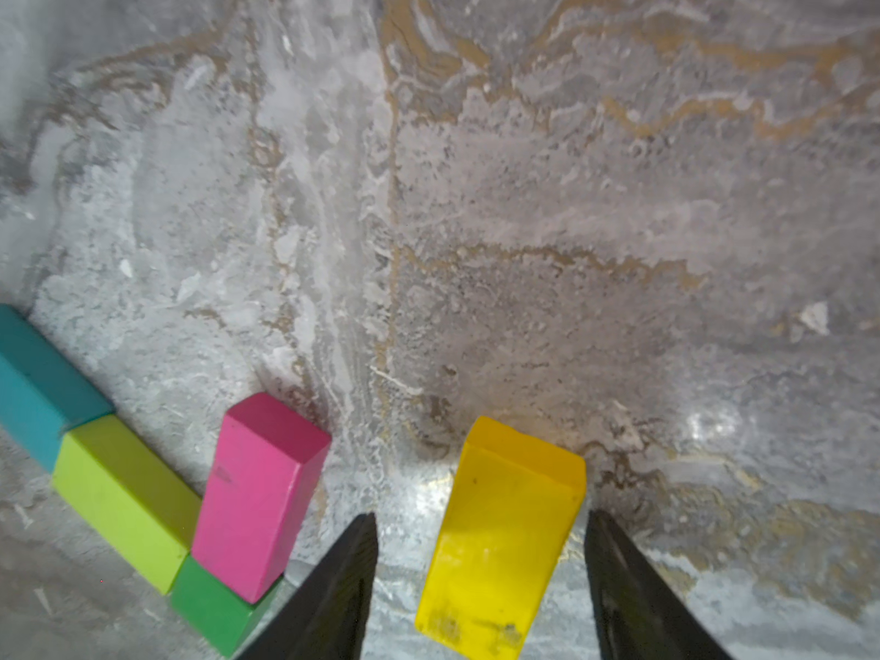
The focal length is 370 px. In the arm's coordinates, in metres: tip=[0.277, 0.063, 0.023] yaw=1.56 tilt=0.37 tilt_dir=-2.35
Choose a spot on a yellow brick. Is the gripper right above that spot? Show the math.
Yellow brick: at (504, 532)
Going straight down, the gripper lands at: (487, 535)
Error right in the image ≈ 0.004 m
Error up in the image ≈ 0.003 m
Image right, in the arm's axes = (cos(yaw), sin(yaw)) = (cos(1.56), sin(1.56)) = (0.011, 1.000)
Image up, in the arm's axes = (-sin(yaw), cos(yaw)) = (-1.000, 0.011)
Move = error right × image right + error up × image up = 0.004 × (0.011, 1.000) + 0.003 × (-1.000, 0.011) = (-0.003, 0.004) m
Goal = tip + move = (0.277, 0.063) + (-0.003, 0.004) = (0.274, 0.067) m
Length of the move = √((-0.003)² + 0.004²) = 0.005 m
Lined up (within 0.02 m)? 0.005 < 0.02, so yes
